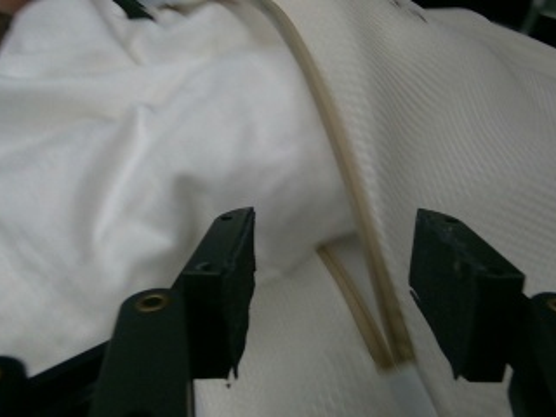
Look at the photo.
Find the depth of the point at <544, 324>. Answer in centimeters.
I'd estimate 6.1 centimeters.

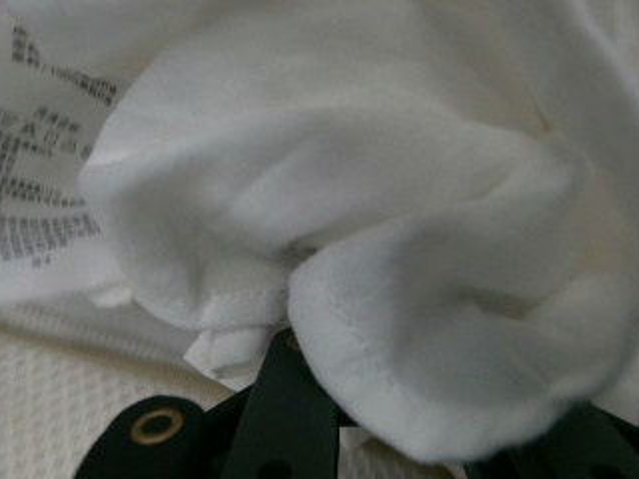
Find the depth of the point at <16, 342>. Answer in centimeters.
I'd estimate 10.8 centimeters.

